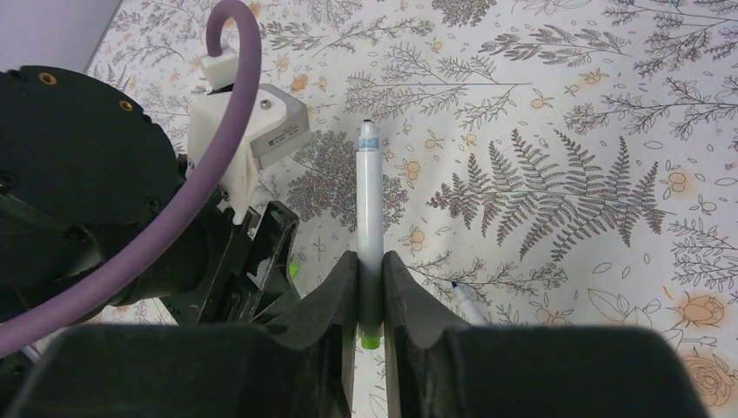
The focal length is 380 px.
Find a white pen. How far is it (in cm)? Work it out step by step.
Location: (370, 217)
Endpoints: (369, 120), (371, 348)
Apparent size = sqrt((371 - 369)^2 + (348 - 120)^2) = 228 px
Real size: about 7.8 cm
Depth = focal length * real size / apparent size = 380 * 7.8 / 228 = 13.0 cm
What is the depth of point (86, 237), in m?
0.126
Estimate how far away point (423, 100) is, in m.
0.331
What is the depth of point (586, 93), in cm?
28.0
